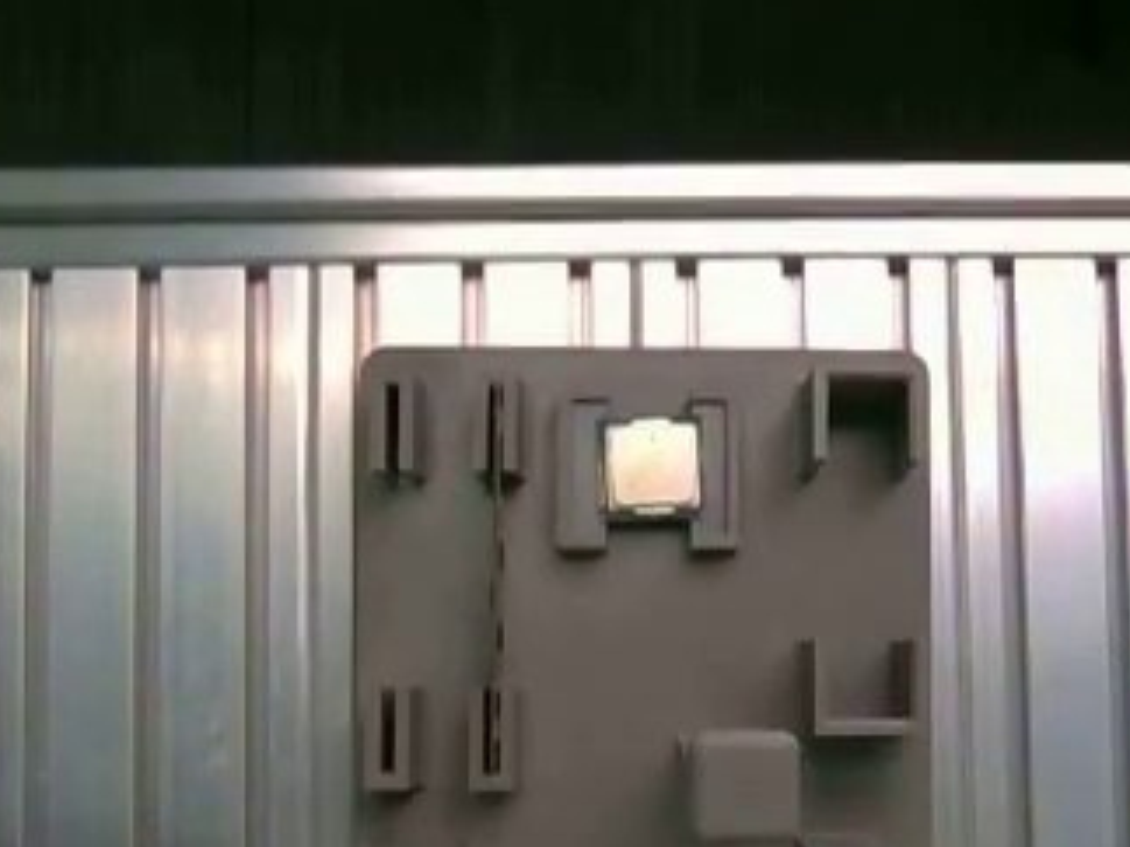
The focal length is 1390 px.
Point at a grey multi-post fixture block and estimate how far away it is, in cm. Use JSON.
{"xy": [645, 565], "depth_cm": 49.9}
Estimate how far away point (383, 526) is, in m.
0.498
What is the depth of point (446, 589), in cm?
49.7
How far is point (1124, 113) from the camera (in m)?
1.383
